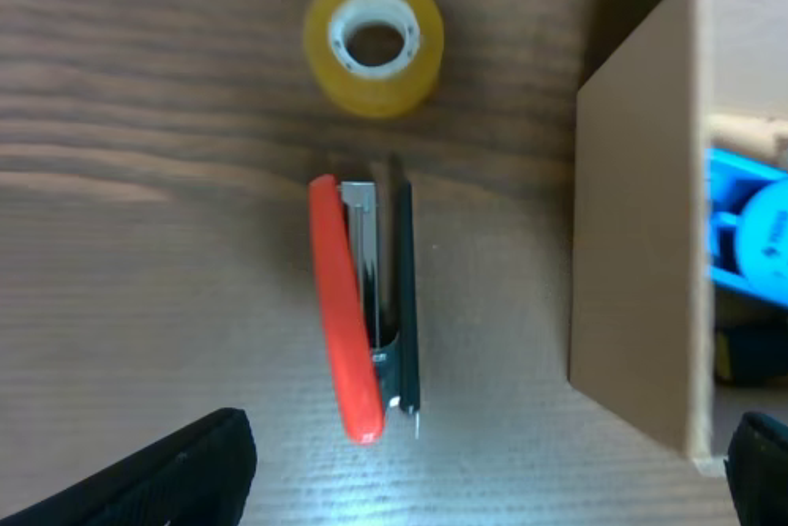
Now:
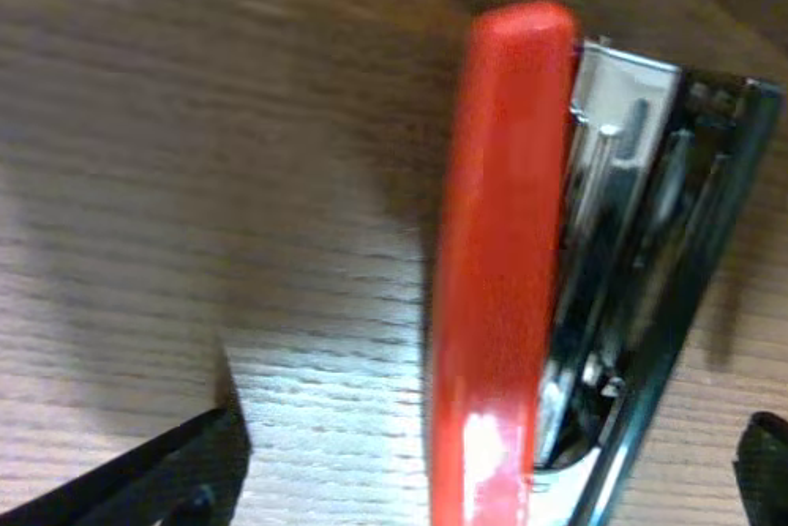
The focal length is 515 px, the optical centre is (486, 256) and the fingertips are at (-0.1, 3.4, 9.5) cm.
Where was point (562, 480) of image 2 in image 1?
[387, 350]
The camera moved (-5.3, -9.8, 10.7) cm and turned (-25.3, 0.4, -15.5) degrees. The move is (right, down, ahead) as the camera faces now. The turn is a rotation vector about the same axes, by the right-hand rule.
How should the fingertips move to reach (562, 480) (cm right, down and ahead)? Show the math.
In image 1: (387, 350)
Lens distortion: small
With the camera's turn undone = (387, 350) rotated by (25.3, -0.4, 15.5) degrees = (390, 89)
Parallax in y = 89 - 480 = -391 px
Pixels from centre = 89 - 256 = -167 px
Depth = (focal length · move down - pixels from centre · move ahead) / parallax = (515 · (-9.8) - (-167) · 10.7) / (-391) = (-5047 - (-1786.9)) / (-391) = -3260.1 / (-391) = 8.3 cm
Right of the camera = (x - centre x) · depth / focal length = (562 - 486) · 8.3 / 515 = 1.2 cm
Down from the camera = (y - centre y) · depth / focal length = (480 - 256) · 8.3 / 515 = 3.6 cm
Offset = (right, down, depth) - fingertips = (1.2, 3.6, 8.3) - (-0.1, 3.4, 9.5) = (1.3, 0.2, -1.2) cm
Is that point where the fingertips would close? yes
